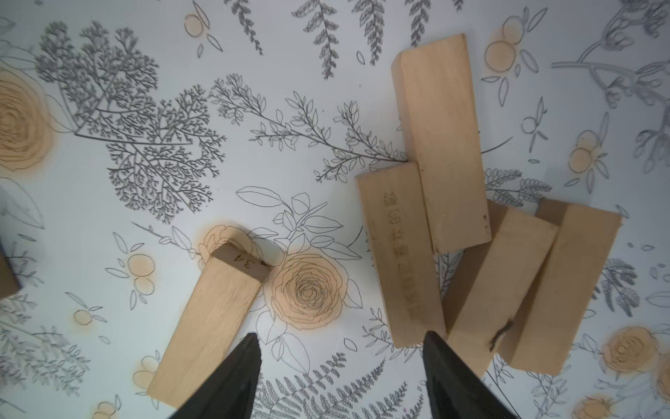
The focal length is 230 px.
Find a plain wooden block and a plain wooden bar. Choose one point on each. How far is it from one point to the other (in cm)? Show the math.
Plain wooden block: pixel (389, 188), depth ≈ 9.7 cm
Plain wooden bar: pixel (536, 345), depth ≈ 11.1 cm
Gap in the image plane ≈ 10.0 cm
Depth gap = 11.1 − 9.7 = 1.4 cm
Distance = √(gap in the image plane² + depth gap²) = √(10.0² + 1.4²) = 10.1 cm
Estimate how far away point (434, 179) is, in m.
0.10
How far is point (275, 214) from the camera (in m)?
0.11
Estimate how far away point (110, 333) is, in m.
0.12
